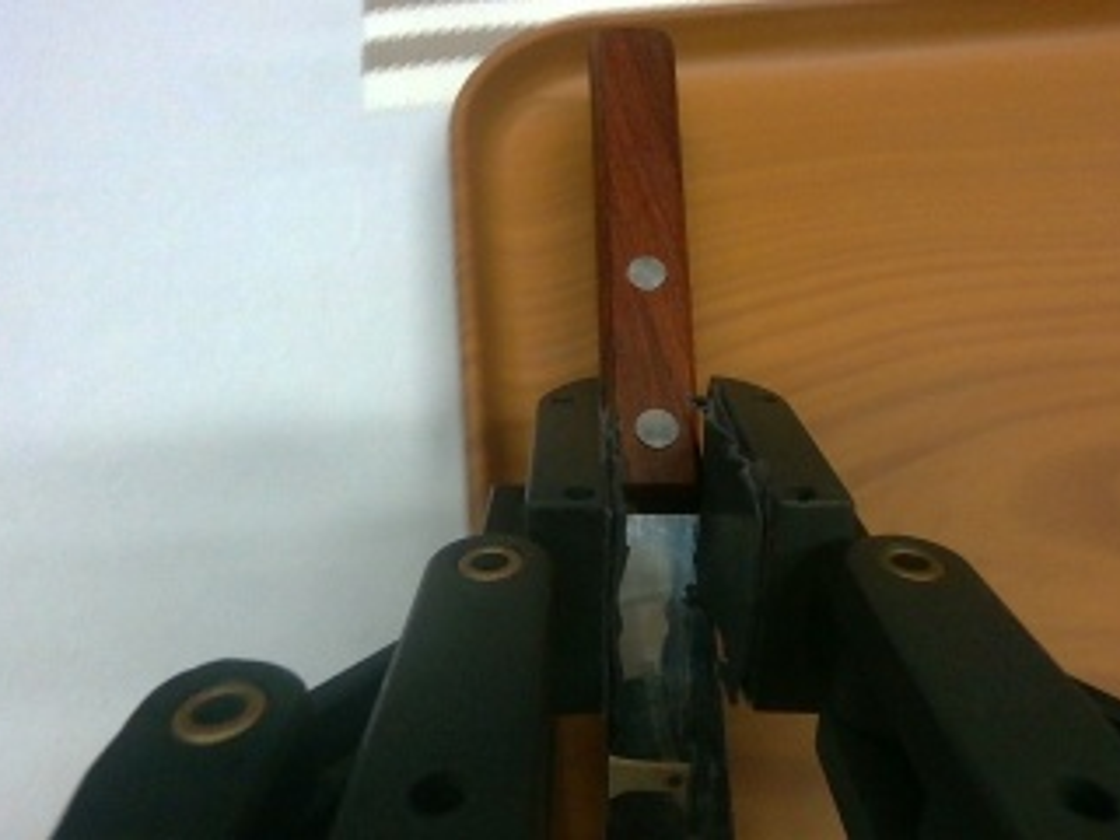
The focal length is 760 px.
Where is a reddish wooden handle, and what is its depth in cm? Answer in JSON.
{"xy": [649, 379], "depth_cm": 9.9}
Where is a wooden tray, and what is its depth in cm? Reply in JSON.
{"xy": [1009, 183], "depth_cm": 15.7}
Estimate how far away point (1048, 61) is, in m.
0.173
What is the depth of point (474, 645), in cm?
6.1
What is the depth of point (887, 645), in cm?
6.1
